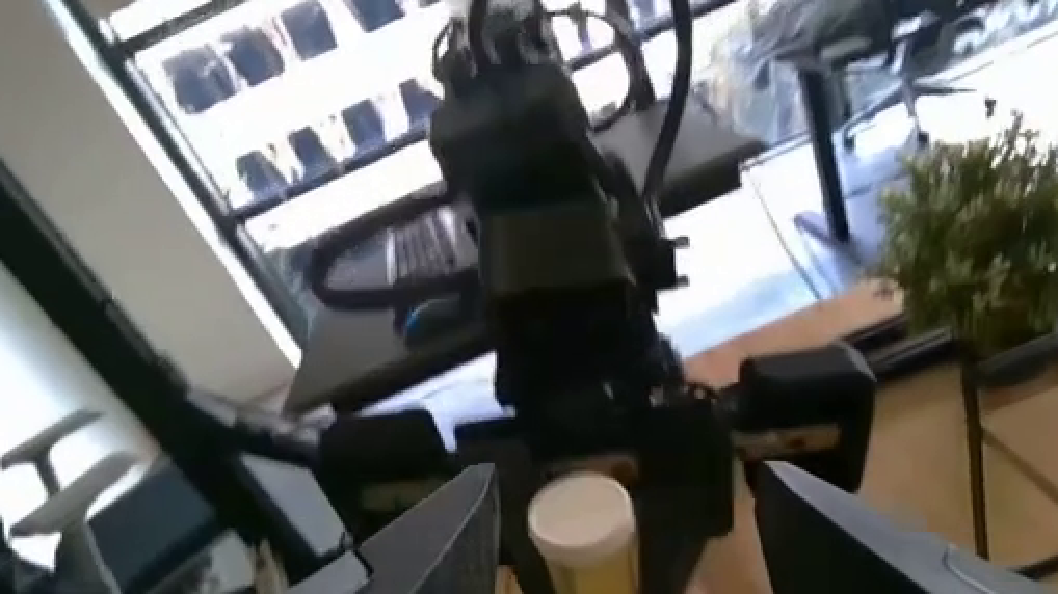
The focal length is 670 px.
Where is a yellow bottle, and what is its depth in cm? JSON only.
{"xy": [583, 509], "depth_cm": 17.7}
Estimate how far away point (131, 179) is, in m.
2.84
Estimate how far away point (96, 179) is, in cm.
279.9
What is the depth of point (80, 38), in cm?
262.9
